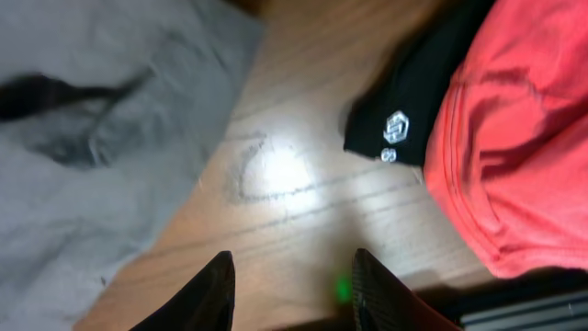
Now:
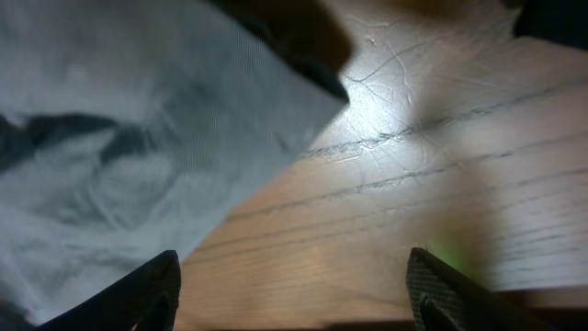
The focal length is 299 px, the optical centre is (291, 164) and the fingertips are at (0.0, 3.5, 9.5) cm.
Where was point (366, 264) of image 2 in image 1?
[288, 275]
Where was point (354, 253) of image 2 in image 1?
[281, 266]
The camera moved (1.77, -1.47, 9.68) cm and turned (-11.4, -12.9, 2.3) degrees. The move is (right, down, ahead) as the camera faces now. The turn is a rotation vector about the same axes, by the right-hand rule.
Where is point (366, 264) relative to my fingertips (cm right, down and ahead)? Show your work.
Same point in image 1: (288, 275)
Lens distortion: small
With the camera's turn undone = (288, 275) rotated by (11.4, 12.9, -2.3) degrees = (358, 212)
Shift in y = 212 - 264 = -52 px
Pixels from centre = 212 - 164 = 48 px
Depth = (focal length × move down - pixels from centre × move ahead) / shift = (299 × (-1.47) - 48 × 9.68) / (-52) = (-439.53 - 464.64) / (-52) = -904.17 / (-52) = 17.4 cm
Right of the camera = (x - centre x) × depth / focal length = (366 - 291) × 17.4 / 299 = 4.4 cm
Down from the camera = (y - centre y) × depth / focal length = (264 - 164) × 17.4 / 299 = 5.8 cm
Offset = (right, down, depth) - fingertips = (4.4, 5.8, 17.4) - (0.0, 3.5, 9.5) = (4.4, 2.3, 7.9) cm
Between the fingers? no
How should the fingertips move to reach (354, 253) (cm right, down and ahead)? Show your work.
Same point in image 1: (281, 266)
Lens distortion: small
With the camera's turn undone = (281, 266) rotated by (11.4, 12.9, -2.3) degrees = (351, 203)
Shift in y = 203 - 253 = -50 px
Pixels from centre = 203 - 164 = 39 px
Depth = (focal length × move down - pixels from centre × move ahead) / shift = (299 × (-1.47) - 39 × 9.68) / (-50) = (-439.53 - 377.52) / (-50) = -817.05 / (-50) = 16.3 cm
Right of the camera = (x - centre x) × depth / focal length = (354 - 291) × 16.3 / 299 = 3.4 cm
Down from the camera = (y - centre y) × depth / focal length = (253 - 164) × 16.3 / 299 = 4.9 cm
Offset = (right, down, depth) - fingertips = (3.4, 4.9, 16.3) - (0.0, 3.5, 9.5) = (3.4, 1.4, 6.8) cm
Between the fingers? no
